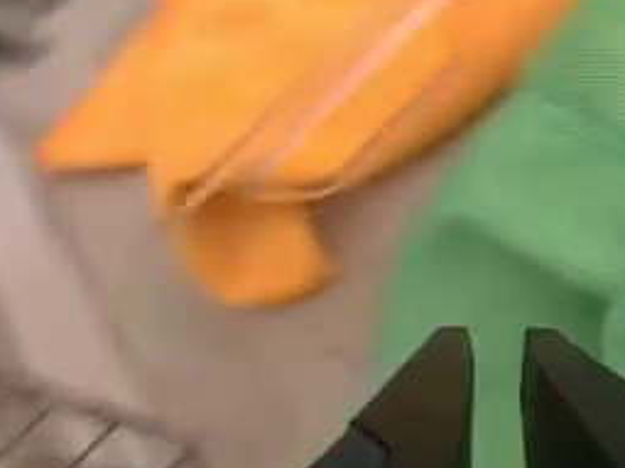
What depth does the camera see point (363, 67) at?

11.4 in.

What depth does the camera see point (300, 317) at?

12.0 in.

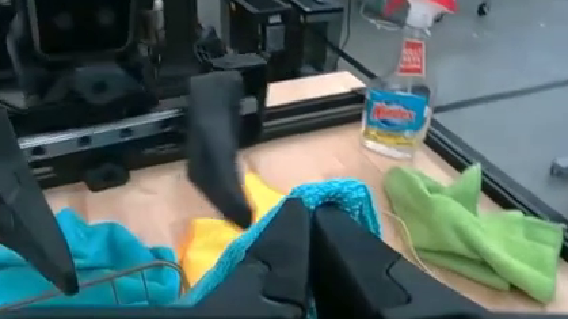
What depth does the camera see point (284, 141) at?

28.8 in.

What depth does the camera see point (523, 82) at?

111.2 in.

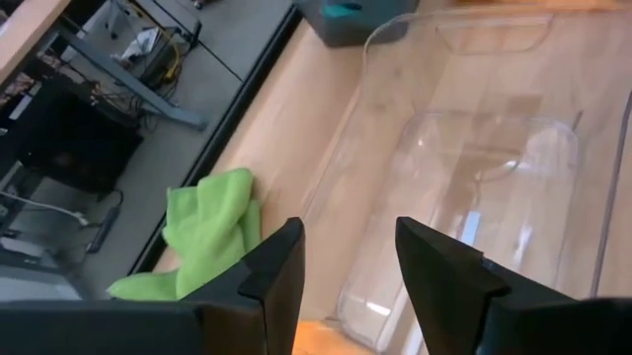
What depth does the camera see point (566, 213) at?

9.3 in.

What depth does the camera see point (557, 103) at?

10.9 in.

